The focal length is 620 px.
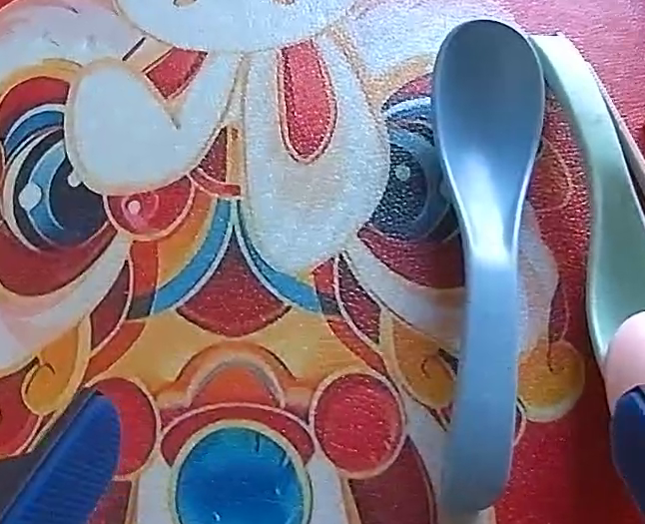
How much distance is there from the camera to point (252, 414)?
0.524ft

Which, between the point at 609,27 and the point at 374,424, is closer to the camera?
the point at 374,424

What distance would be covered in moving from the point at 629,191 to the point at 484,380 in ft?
0.26

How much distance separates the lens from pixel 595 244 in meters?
0.17

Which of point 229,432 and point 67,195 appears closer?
point 229,432

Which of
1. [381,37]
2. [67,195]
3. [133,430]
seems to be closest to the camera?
[133,430]

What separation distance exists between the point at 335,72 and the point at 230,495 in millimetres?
138

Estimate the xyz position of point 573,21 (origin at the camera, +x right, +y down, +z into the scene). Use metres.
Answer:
(0.101, -0.097, 0.220)

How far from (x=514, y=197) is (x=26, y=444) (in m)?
0.16

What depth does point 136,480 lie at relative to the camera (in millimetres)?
151

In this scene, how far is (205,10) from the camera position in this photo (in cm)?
20.8

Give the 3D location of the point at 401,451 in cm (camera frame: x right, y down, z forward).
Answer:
(2.1, 5.1, 15.8)

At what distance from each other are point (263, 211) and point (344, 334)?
4.4 centimetres

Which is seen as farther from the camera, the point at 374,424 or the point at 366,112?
the point at 366,112

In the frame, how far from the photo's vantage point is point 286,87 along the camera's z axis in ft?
0.65

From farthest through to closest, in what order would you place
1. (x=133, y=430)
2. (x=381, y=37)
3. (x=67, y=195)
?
(x=381, y=37) > (x=67, y=195) > (x=133, y=430)

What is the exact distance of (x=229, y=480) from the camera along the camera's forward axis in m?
0.15

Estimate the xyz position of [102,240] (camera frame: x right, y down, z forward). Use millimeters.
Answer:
(-65, -6, 175)

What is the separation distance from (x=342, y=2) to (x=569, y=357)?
148mm

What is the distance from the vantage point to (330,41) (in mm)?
206

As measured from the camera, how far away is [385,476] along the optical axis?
156 mm

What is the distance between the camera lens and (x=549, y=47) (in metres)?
0.20

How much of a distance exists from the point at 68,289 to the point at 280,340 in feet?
0.21
